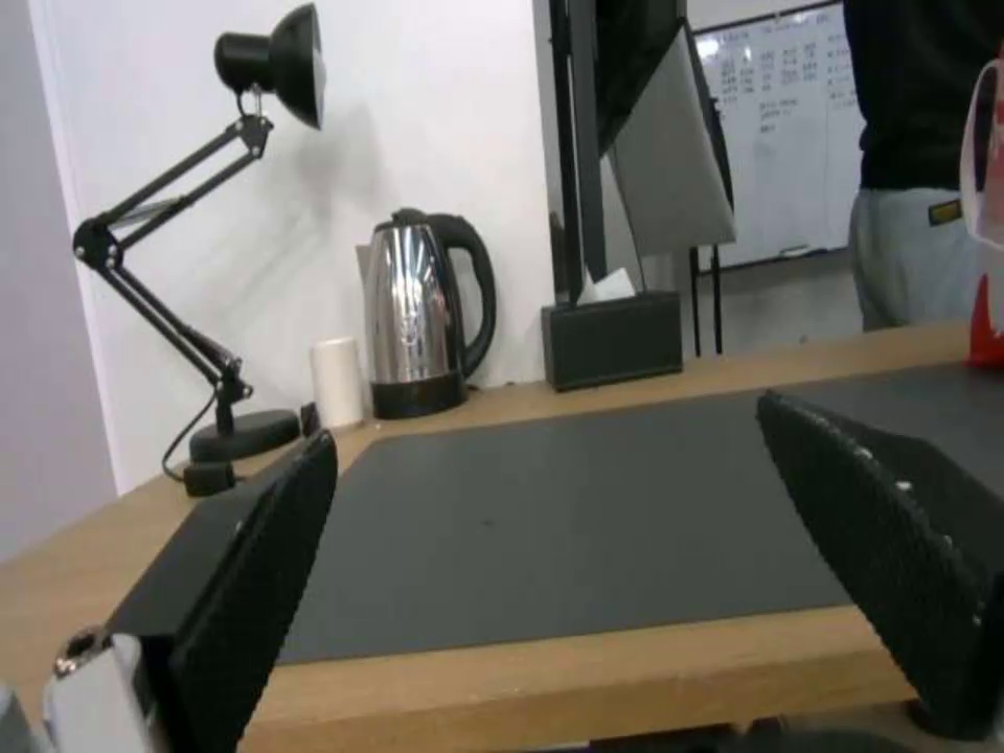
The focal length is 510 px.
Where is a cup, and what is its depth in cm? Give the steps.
Location: (333, 357)
Edges: (314, 386), (361, 381)
Apparent size = sqrt((361 - 314)^2 + (386 - 381)^2) = 47 px
Physical size: about 6.3 cm
Depth = focal length * physical size / apparent size = 510 * 6.3 / 47 = 68.4 cm
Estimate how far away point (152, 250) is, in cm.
86.9
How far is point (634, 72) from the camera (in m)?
0.895
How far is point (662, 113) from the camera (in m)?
1.697
